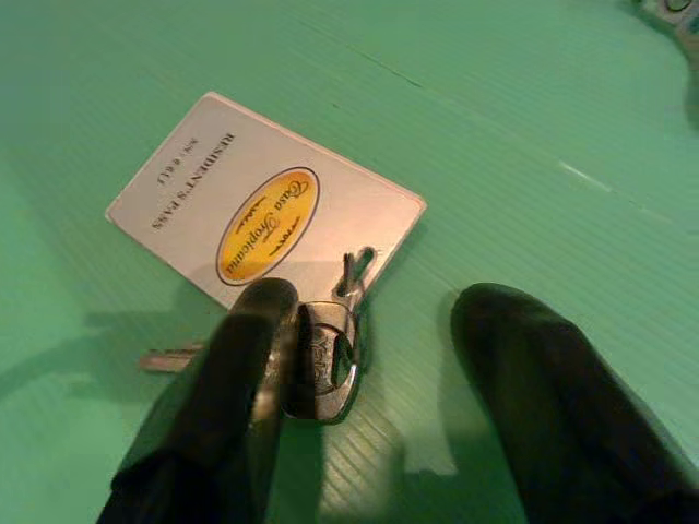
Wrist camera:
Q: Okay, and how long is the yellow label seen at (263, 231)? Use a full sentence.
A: At its longest, the yellow label seen at (263, 231) measures roughly 3.9 cm.
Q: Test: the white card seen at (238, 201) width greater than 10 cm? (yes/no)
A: no
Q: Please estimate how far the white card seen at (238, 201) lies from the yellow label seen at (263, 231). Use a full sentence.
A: The Euclidean distance from the white card seen at (238, 201) to the yellow label seen at (263, 231) measures 1.5 cm.
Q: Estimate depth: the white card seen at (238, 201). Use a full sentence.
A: Along the camera's viewing axis, the white card seen at (238, 201) is 13.2 cm out.
